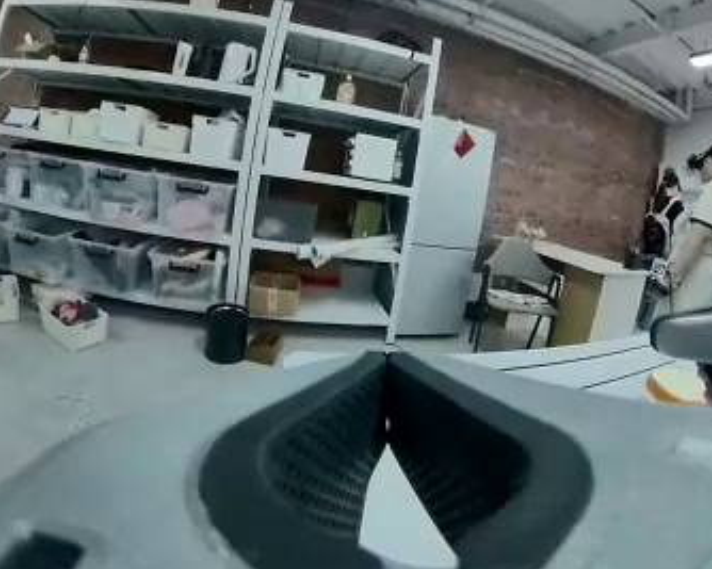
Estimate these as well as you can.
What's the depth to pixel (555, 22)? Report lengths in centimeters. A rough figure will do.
202 centimeters.

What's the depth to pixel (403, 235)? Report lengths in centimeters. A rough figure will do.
193 centimeters.

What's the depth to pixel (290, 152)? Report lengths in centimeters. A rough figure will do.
169 centimeters.

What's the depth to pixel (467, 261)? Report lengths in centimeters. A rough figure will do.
213 centimeters.

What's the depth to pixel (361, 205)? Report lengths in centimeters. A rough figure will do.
206 centimeters.

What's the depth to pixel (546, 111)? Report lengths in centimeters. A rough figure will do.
248 centimeters.

